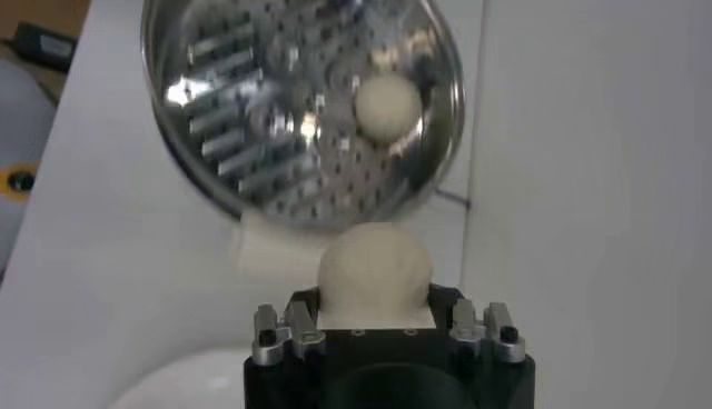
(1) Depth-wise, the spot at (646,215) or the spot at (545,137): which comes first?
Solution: the spot at (646,215)
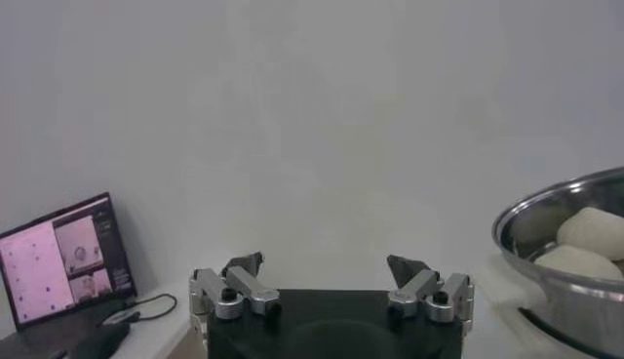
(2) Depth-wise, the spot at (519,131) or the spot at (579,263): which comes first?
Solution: the spot at (579,263)
